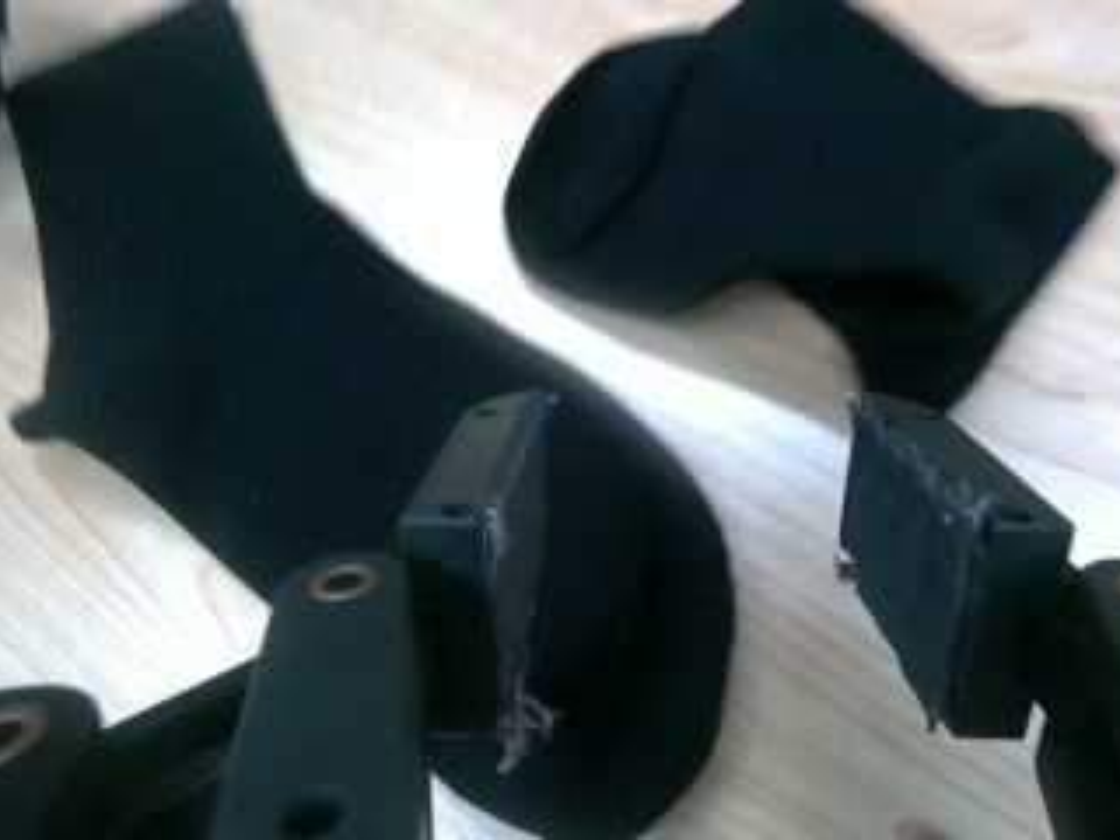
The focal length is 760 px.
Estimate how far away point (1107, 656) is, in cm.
6.1
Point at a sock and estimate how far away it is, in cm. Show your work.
Position in the image: (761, 148)
Edges: (555, 100), (1055, 258)
Size in pixels = √((1055 − 555)² + (258 − 100)²) = 524 px
True size ≈ 12.2 cm
Distance from the camera = focal length × true size / size in pixels = 760 × 12.2 / 524 = 17.7 cm
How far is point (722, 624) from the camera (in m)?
0.151
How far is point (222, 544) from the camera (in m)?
0.169
